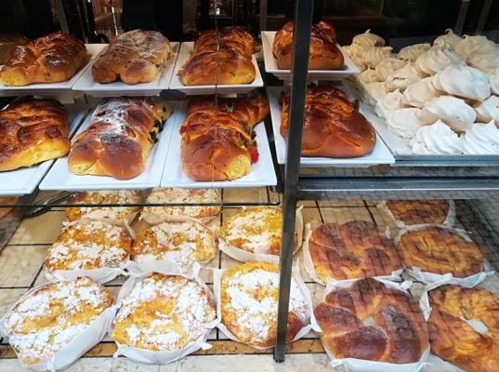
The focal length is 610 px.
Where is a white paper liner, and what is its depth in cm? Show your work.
Pixel: (170, 353)
Opposite edges: (145, 362), (194, 264)
Size in pixels = √((194 - 145)² + (362 - 264)²) = 110 px
Real size ≈ 19.1 cm
Depth = focal length × real size / size in pixels = 610 × 19.1 / 110 = 105.9 cm
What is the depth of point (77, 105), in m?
1.097
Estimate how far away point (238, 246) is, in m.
1.223
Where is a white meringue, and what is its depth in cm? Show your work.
Pixel: (463, 82)
Opposite edges: (435, 75), (490, 88)
Size in pixels = √((490 - 435)² + (88 - 75)²) = 57 px
Real size ≈ 8.9 cm
Depth = focal length × real size / size in pixels = 610 × 8.9 / 57 = 95.2 cm
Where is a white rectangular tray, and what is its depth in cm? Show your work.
Pixel: (110, 182)
Opposite edges: (40, 189), (167, 151)
Size in pixels = √((167 - 40)² + (189 - 151)²) = 133 px
Real size ≈ 20.1 cm
Depth = focal length × real size / size in pixels = 610 × 20.1 / 133 = 92.2 cm
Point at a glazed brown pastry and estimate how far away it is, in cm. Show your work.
Pixel: (385, 329)
Opposite edges: (314, 310), (427, 337)
Size in pixels = √((427 - 314)² + (337 - 310)²) = 116 px
Real size ≈ 21.2 cm
Depth = focal length × real size / size in pixels = 610 × 21.2 / 116 = 111.5 cm
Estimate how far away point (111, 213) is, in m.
1.308
